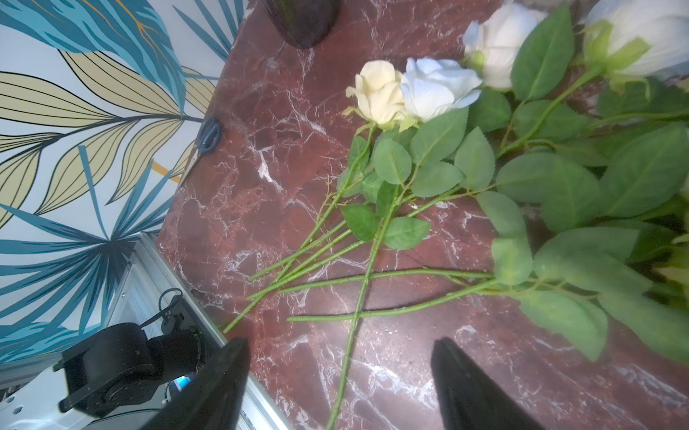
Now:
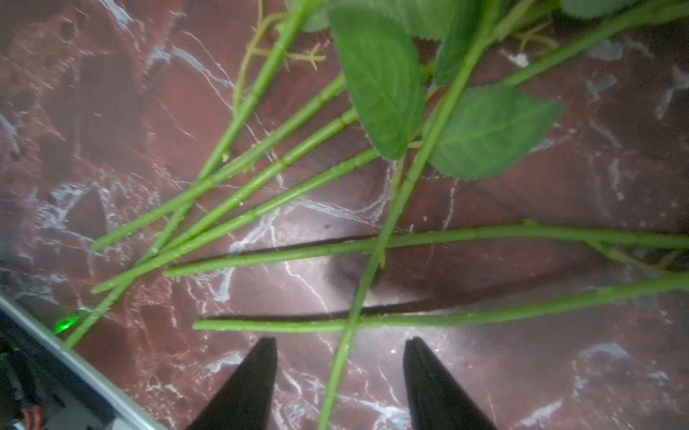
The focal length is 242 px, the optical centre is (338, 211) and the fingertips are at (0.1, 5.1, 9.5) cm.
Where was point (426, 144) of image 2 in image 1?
[379, 236]
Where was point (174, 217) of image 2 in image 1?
[286, 265]
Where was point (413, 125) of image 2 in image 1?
[375, 229]
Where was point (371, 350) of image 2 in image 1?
[366, 331]
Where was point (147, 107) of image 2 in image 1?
[283, 220]
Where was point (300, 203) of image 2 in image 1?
[338, 259]
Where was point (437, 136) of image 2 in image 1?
[383, 233]
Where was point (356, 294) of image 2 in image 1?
[358, 300]
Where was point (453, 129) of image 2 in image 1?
[389, 231]
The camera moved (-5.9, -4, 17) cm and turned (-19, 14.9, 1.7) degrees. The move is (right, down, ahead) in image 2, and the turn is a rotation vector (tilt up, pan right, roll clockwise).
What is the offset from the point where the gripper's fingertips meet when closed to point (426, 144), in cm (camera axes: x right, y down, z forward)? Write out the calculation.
Same point in image 1: (379, 236)
Lens distortion: small
With the camera's turn undone = (379, 236) rotated by (19, -14.9, -1.7) degrees = (315, 154)
Parallax in x = 315 - 426 = -111 px
Pixels from centre = 315 - 338 = -23 px
Depth = (focal length · move right - pixels from centre · move ahead) / parallax = (242 · (-5.9) - (-23) · 17) / (-111) = (-1427.8 - (-391)) / (-111) = -1036.8 / (-111) = 9.3 cm
Right of the camera ≈ 3.4 cm
Down from the camera ≈ -2.4 cm
Offset = (right, down, depth) - fingertips = (3.4, -2.4, 9.3) - (0.1, 5.1, 9.5) = (3.3, -7.5, -0.2) cm
Between the fingers? no
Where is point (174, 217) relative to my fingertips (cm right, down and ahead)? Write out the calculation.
Same point in image 1: (286, 265)
Lens distortion: small
With the camera's turn undone = (286, 265) rotated by (19, -14.9, -1.7) degrees = (217, 187)
Parallax in x = 217 - 174 = 43 px
Pixels from centre = 217 - 338 = -121 px
Depth = (focal length · move right - pixels from centre · move ahead) / parallax = (242 · (-5.9) - (-121) · 17) / 43 = (-1427.8 - (-2057)) / 43 = 629.2 / 43 = 14.6 cm
Right of the camera = (x - centre x) · depth / focal length = (174 - 338) · 14.6 / 242 = -9.9 cm
Down from the camera = (y - centre y) · depth / focal length = (217 - 211) · 14.6 / 242 = 0.4 cm
Offset = (right, down, depth) - fingertips = (-9.9, 0.4, 14.6) - (0.1, 5.1, 9.5) = (-10.0, -4.7, 5.1) cm
Between the fingers? no
